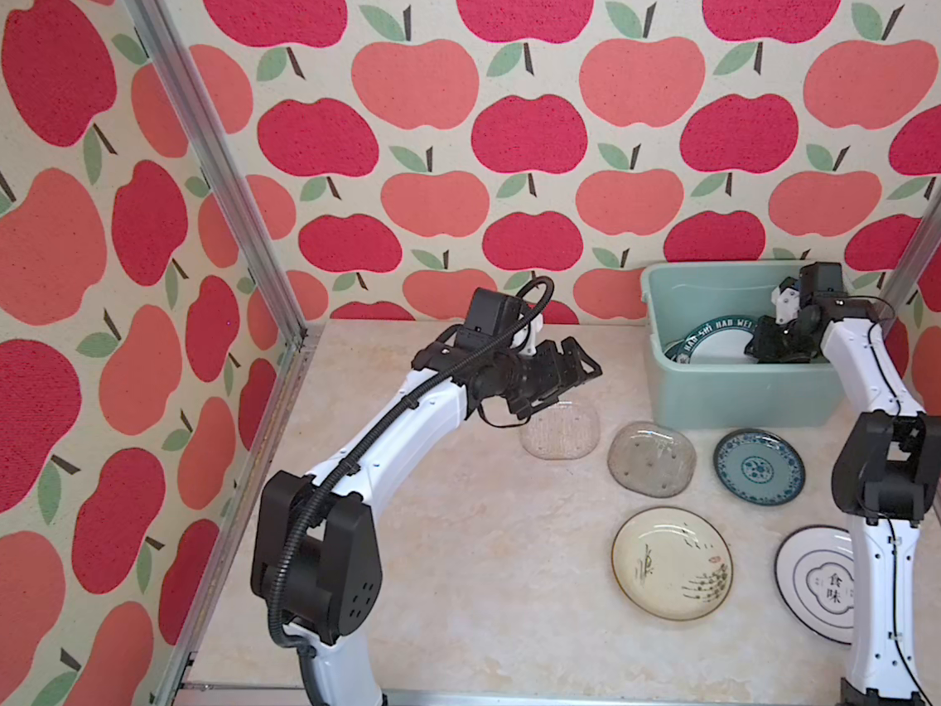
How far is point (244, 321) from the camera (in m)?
1.098
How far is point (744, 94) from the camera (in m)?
0.928
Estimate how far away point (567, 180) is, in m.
1.033
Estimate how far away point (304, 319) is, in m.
1.261
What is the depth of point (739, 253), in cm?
114.0
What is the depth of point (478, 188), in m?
1.040
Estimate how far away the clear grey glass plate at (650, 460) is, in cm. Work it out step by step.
Opposite edges: (608, 445), (692, 476)
Actual span: about 15.0 cm
Span in the image = sqrt((692 - 608)^2 + (476 - 445)^2) = 90 px
Focal length: about 610 px
Depth = focal length * actual span / span in the image = 610 * 15.0 / 90 = 101.7 cm
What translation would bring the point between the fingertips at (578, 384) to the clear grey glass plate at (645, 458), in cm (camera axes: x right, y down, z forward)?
12.3, 12.7, 17.4
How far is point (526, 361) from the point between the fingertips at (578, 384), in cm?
12.9
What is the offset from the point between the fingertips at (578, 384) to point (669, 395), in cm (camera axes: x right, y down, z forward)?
15.7, 1.7, 13.4
